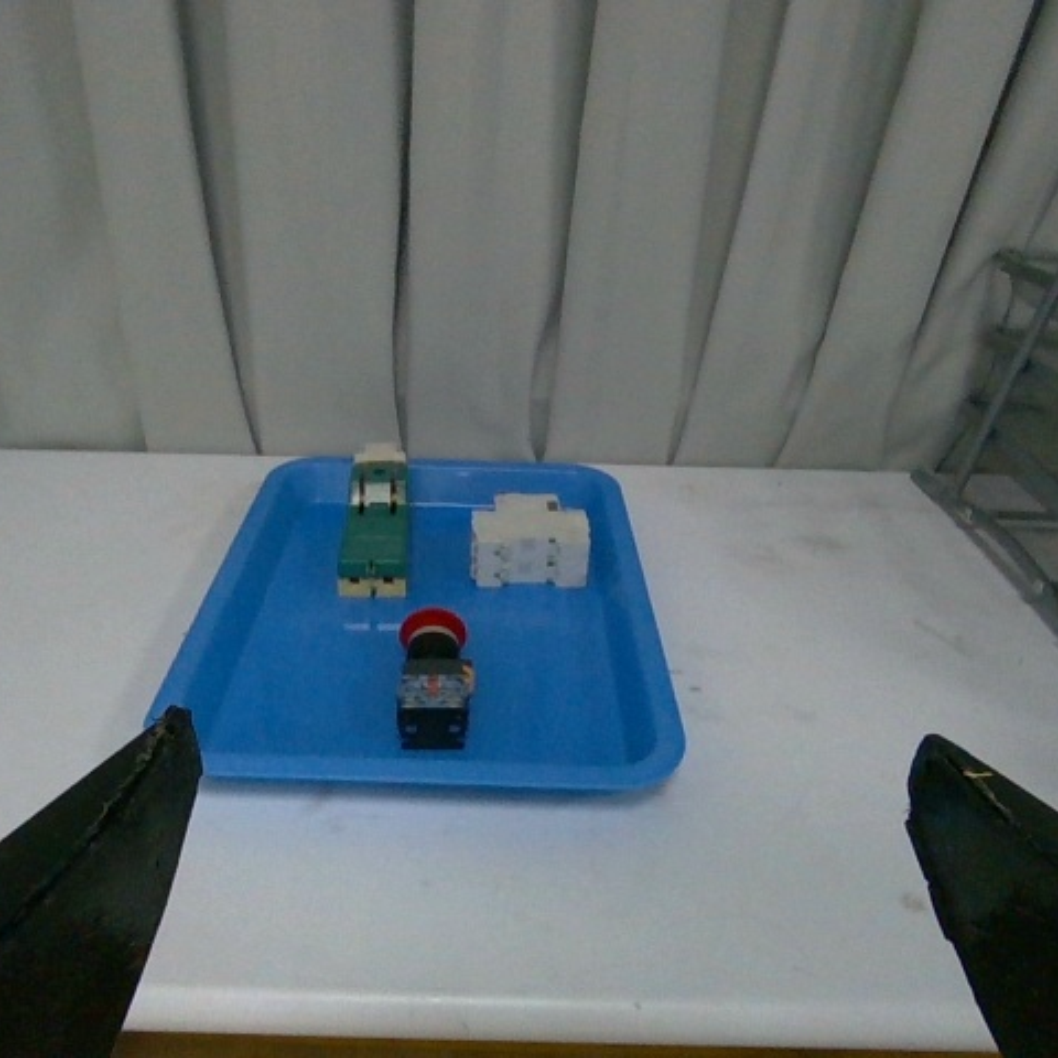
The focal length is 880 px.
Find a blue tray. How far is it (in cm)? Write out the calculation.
Location: (283, 726)
Edge pixels: (198, 615), (658, 631)
Span in pixels = sqrt((658 - 198)^2 + (631 - 615)^2) = 460 px
Real span: about 26.4 cm
Distance from the camera = focal length * real span / span in pixels = 880 * 26.4 / 460 = 50.5 cm
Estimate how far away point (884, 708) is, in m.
0.495
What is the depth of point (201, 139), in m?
0.599
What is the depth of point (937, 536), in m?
0.659
